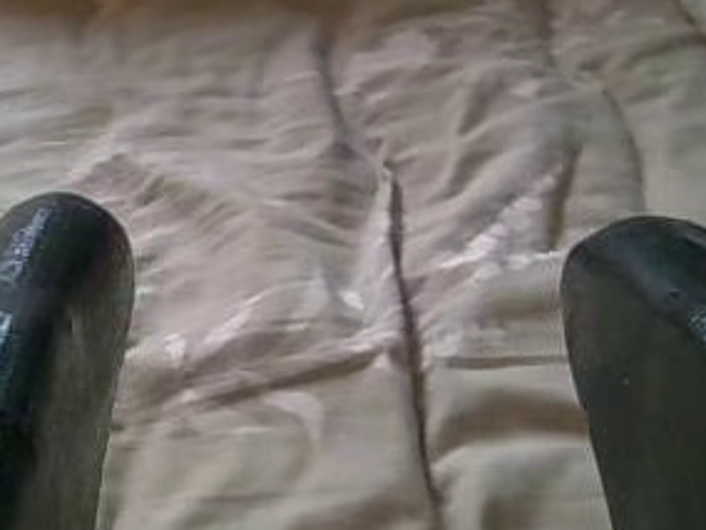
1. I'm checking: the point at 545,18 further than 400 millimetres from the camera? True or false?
true
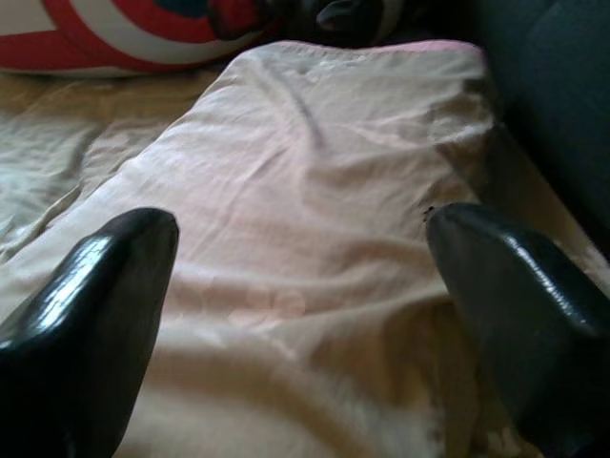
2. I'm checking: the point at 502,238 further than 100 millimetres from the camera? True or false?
false
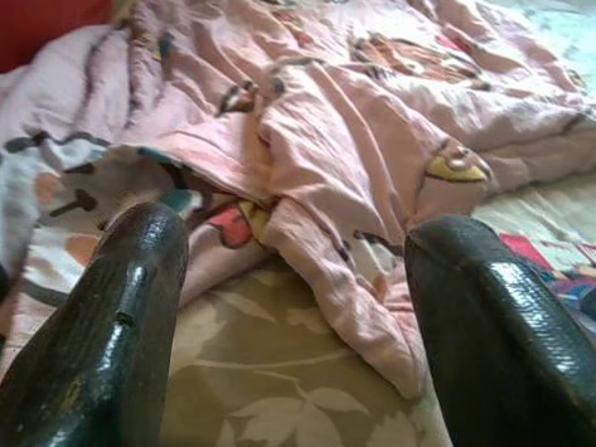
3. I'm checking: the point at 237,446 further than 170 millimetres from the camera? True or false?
true
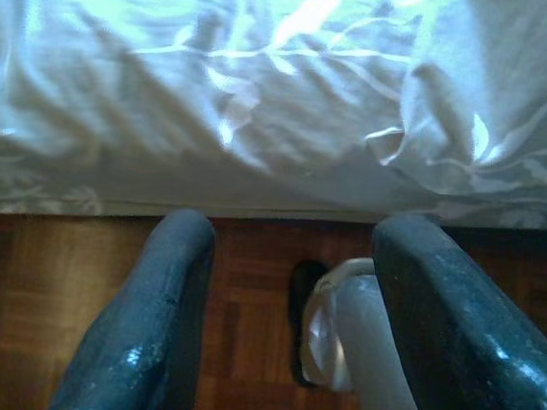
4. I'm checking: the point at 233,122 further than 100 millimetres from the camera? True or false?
true
